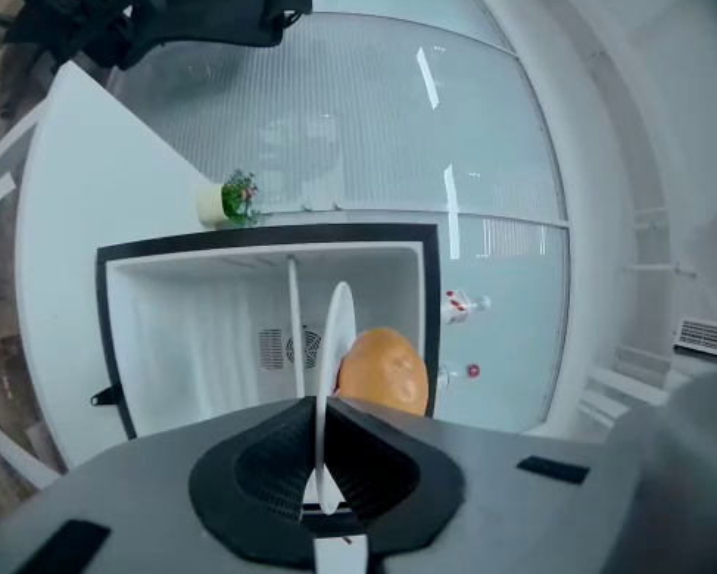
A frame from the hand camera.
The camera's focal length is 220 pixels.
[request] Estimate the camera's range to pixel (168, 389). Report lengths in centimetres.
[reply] Roughly 26.6 cm
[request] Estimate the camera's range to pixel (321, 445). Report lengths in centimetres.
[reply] Roughly 9.2 cm
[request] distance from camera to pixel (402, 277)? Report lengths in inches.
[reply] Roughly 11.7 in
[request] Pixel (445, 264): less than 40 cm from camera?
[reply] No
